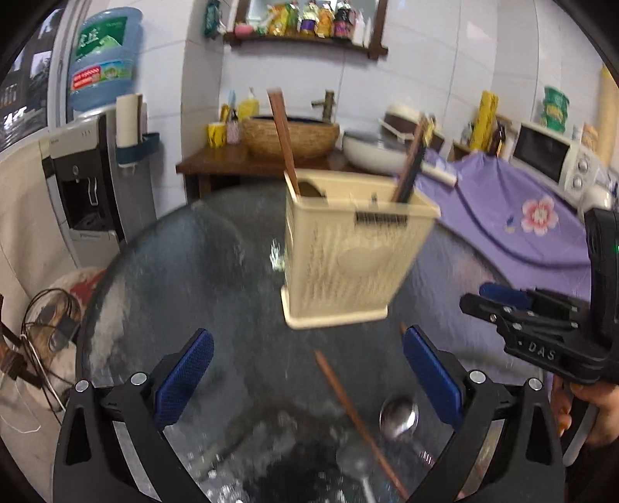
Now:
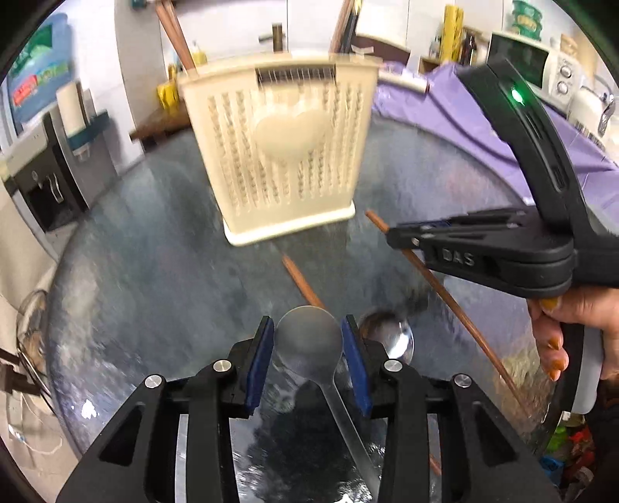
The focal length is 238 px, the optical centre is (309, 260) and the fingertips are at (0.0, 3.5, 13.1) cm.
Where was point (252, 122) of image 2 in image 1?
[340, 248]
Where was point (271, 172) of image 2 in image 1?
[338, 281]
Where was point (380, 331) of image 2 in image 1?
[398, 411]
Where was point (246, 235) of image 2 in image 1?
[302, 321]
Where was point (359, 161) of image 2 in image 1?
[402, 277]
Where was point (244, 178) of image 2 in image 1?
[317, 283]
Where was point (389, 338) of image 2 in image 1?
[403, 416]
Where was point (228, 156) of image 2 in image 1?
[313, 266]
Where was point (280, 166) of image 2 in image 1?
[346, 278]
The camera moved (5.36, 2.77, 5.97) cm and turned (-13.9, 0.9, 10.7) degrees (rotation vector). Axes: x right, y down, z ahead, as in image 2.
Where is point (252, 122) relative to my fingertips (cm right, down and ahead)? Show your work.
In image 1: (340, 248)
Lens distortion: too large to triangulate
Depth ~ 13.3 cm
Right of the camera ~ -3.7 cm
Down from the camera ~ -9.0 cm
From the fingertips = (right, down, depth) - fingertips = (-3.7, -9.0, 13.3) - (0.0, 3.5, 13.1) = (-3.7, -12.5, 0.2) cm
Would closing now pinch that exact spot? no
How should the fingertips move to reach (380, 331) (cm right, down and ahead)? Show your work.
In image 1: (398, 411)
Lens distortion: too large to triangulate
Depth ~ 14.5 cm
Right of the camera ~ 4.6 cm
Down from the camera ~ 4.6 cm
From the fingertips = (right, down, depth) - fingertips = (4.6, 4.6, 14.5) - (0.0, 3.5, 13.1) = (4.6, 1.1, 1.4) cm
Would closing now pinch that exact spot? maybe
